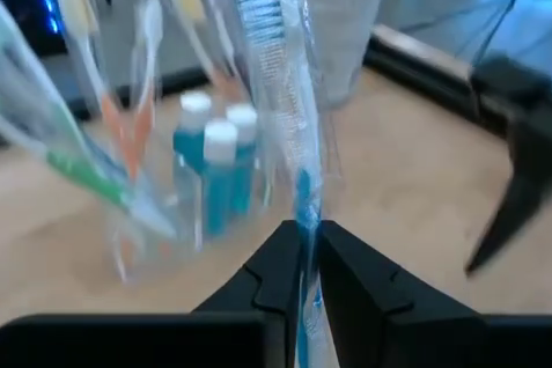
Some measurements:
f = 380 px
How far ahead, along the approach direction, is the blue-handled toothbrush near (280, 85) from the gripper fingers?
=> about 1.9 cm
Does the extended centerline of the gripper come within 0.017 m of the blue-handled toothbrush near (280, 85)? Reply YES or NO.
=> NO
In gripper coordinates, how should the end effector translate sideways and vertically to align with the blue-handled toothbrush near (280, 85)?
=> left 0.7 cm; up 4.0 cm
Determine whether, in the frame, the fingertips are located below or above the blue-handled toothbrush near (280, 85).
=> below
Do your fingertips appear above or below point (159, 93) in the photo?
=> below
